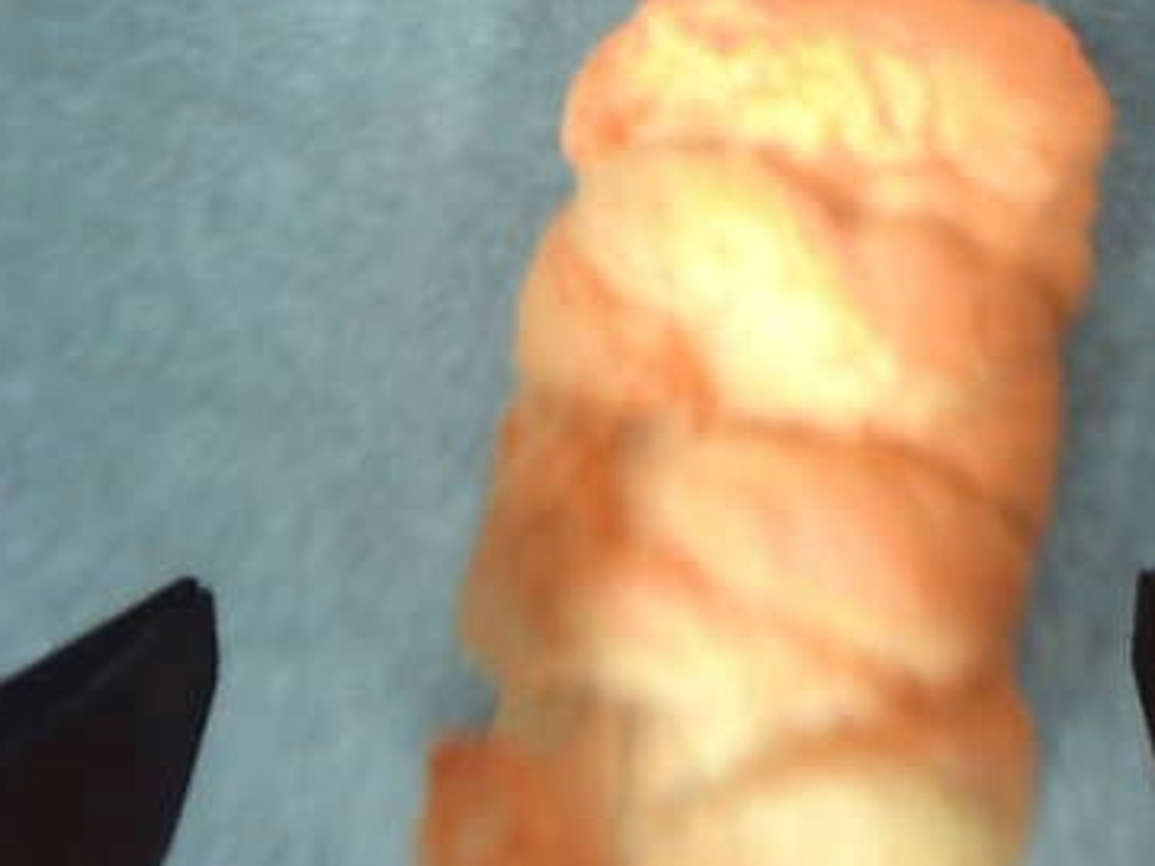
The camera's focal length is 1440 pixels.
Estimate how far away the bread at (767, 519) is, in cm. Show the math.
Actual size ≈ 5.5 cm
Endpoints: (491, 487), (1036, 551)
Size in pixels = √((1036 − 491)² + (551 − 487)²) = 549 px
Depth = focal length × actual size ÷ size in pixels = 1440 × 5.5 ÷ 549 = 14.4 cm
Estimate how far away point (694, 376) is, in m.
0.14
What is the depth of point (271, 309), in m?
0.18
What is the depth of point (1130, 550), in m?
0.17
